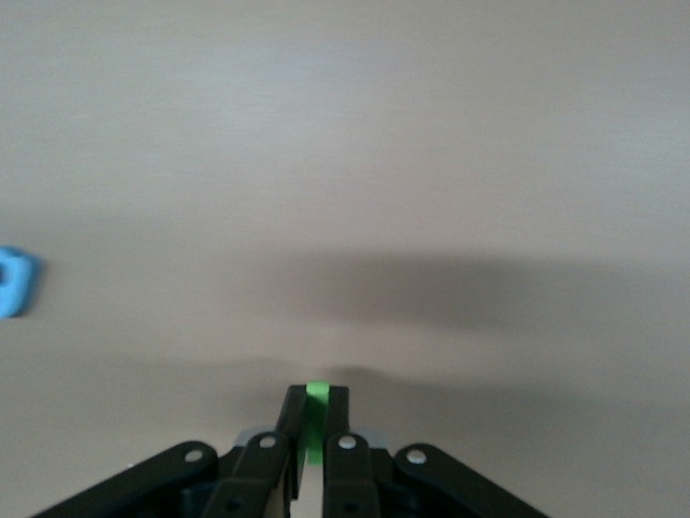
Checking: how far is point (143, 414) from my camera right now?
About 0.204 m.
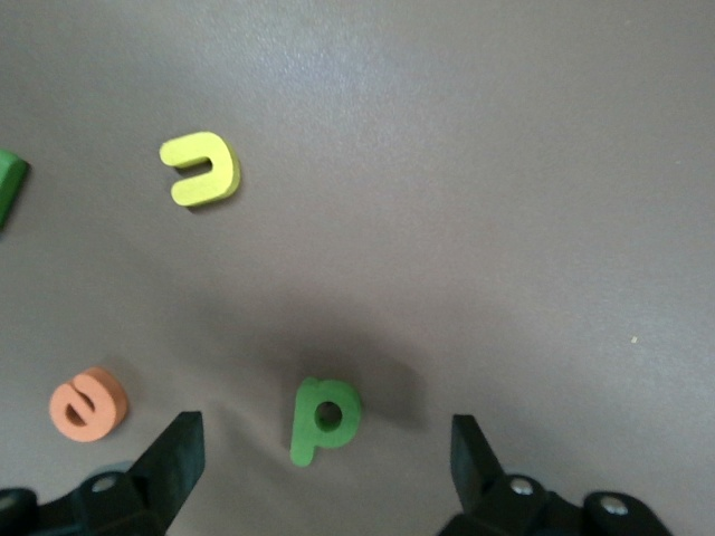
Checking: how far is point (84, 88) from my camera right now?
About 0.157 m.
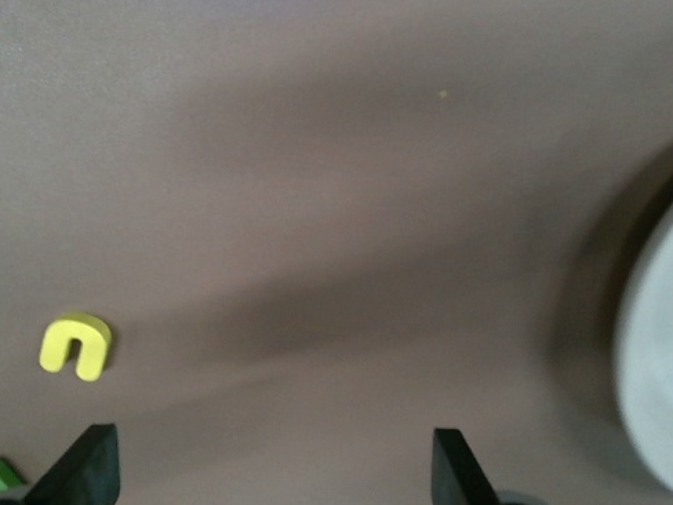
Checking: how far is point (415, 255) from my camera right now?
About 0.217 m.
